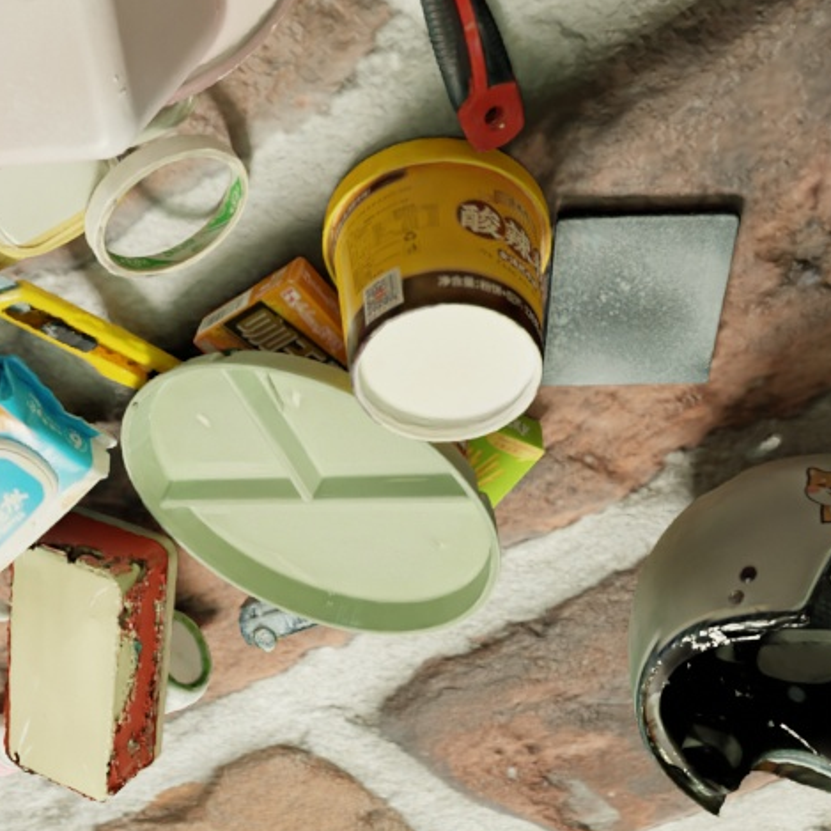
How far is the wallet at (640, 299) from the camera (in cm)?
88.0
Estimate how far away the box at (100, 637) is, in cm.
99.8
